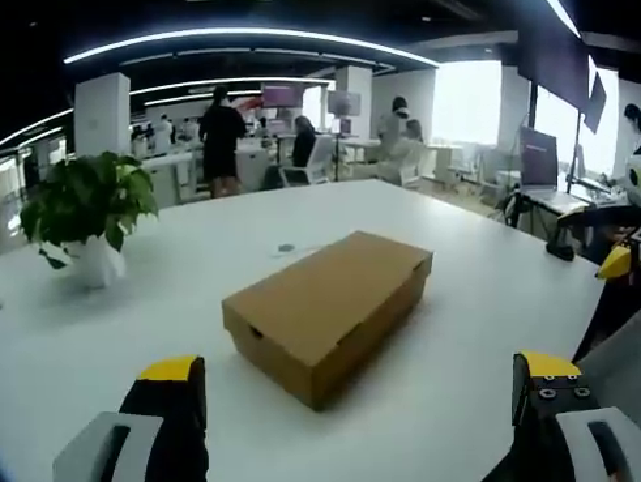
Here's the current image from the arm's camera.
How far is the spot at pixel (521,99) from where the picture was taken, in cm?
336.8 centimetres
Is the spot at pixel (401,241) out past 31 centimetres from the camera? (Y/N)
Y
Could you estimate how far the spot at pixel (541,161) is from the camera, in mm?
783 millimetres
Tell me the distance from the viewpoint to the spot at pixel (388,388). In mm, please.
299 millimetres
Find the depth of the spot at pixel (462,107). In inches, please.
174.2 inches
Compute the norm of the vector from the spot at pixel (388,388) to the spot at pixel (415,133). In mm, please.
3096 millimetres
